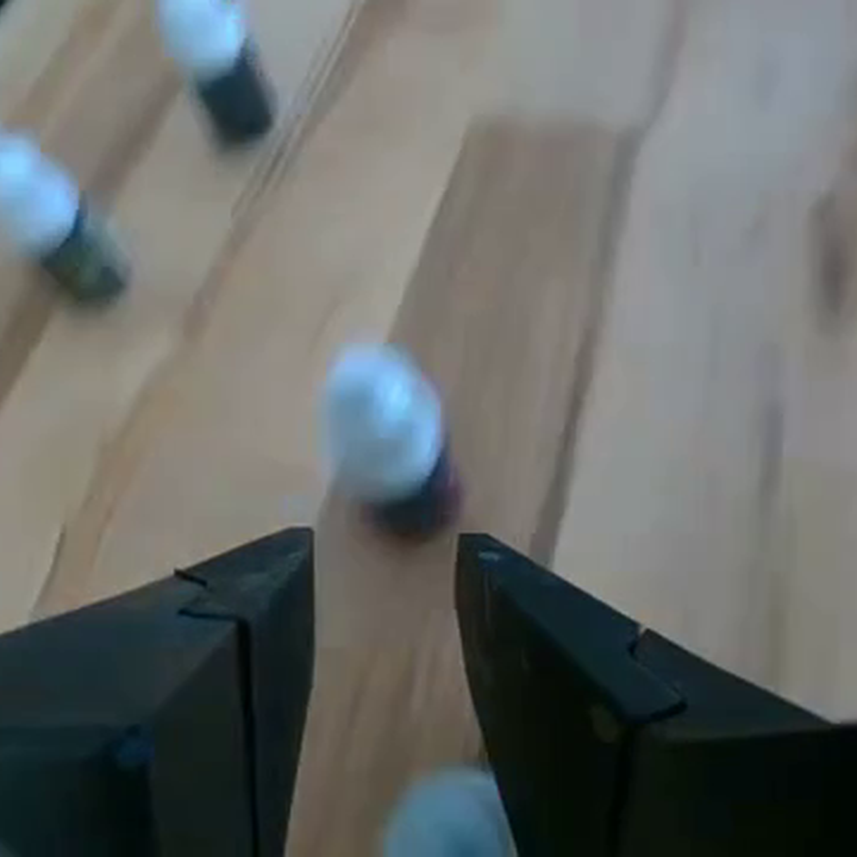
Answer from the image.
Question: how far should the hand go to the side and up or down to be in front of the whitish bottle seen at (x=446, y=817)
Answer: Shift it 0.9 cm right and 4.4 cm down.

